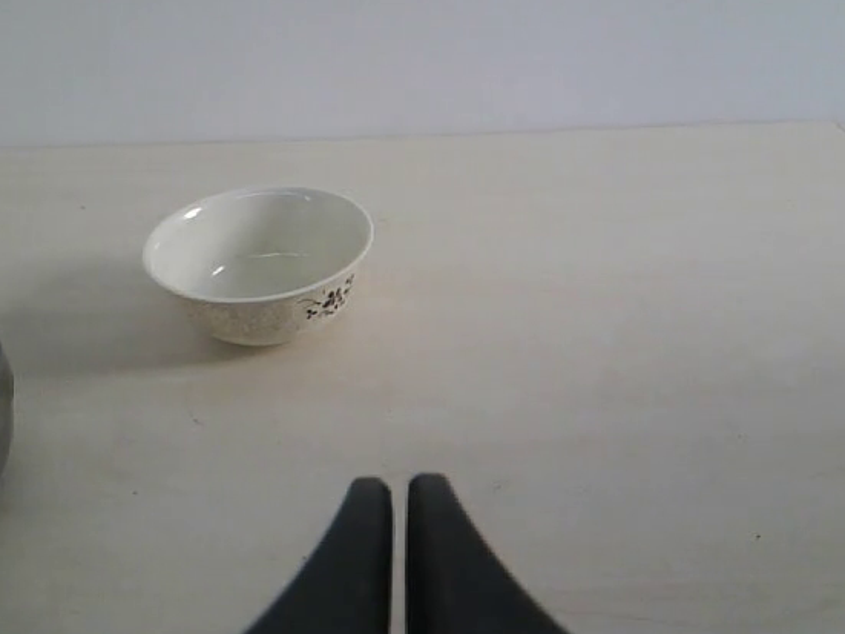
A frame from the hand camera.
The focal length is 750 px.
Would the gripper have to move left or right to meet the white bowl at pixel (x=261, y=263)?
Answer:
left
Distance the end effector must still advance to draw level with the white bowl, in mm? Roughly is fine.
Answer:
357mm
